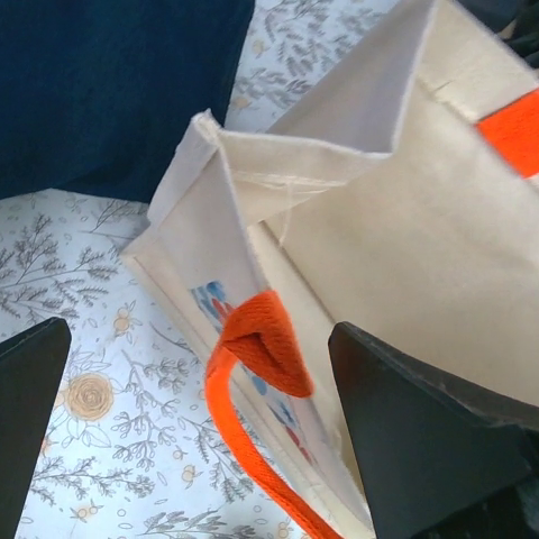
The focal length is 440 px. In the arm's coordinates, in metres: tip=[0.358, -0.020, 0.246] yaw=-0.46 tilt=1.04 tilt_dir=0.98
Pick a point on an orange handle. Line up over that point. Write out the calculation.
Orange handle: pixel (264, 343)
Going straight down, the gripper lands at: (143, 337)
Gap right in the picture ≈ 0.021 m
Gap up in the picture ≈ -0.004 m
Picture right, in the arm's axes = (cos(yaw), sin(yaw)) = (cos(-0.46), sin(-0.46)) = (0.896, -0.444)
Picture up, in the arm's axes = (-sin(yaw), cos(yaw)) = (0.444, 0.896)
Move = gap right · picture right + gap up · picture up = 0.021 · (0.896, -0.444) + (-0.004) · (0.444, 0.896) = (0.017, -0.013) m
Goal = tip + move = (0.358, -0.020) + (0.017, -0.013) = (0.375, -0.033) m
Distance to move = √(0.017² + (-0.013)²) = 0.021 m
Lined up before the move (within 0.02 m)? 0.021 ≥ 0.02, so no
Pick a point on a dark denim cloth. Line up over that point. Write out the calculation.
Dark denim cloth: pixel (67, 91)
Going straight down, the gripper lands at: (143, 337)
Gap right in the picture ≈ -0.062 m
Gap up in the picture ≈ 0.167 m
Picture right, in the arm's axes = (cos(yaw), sin(yaw)) = (cos(-0.46), sin(-0.46)) = (0.896, -0.444)
Picture up, in the arm's axes = (-sin(yaw), cos(yaw)) = (0.444, 0.896)
Move = gap right · picture right + gap up · picture up = -0.062 · (0.896, -0.444) + 0.167 · (0.444, 0.896) = (0.019, 0.177) m
Goal = tip + move = (0.358, -0.020) + (0.019, 0.177) = (0.377, 0.157) m
Distance to move = √(0.019² + 0.177²) = 0.178 m
Lined up before the move (within 0.02 m)? 0.178 ≥ 0.02, so no
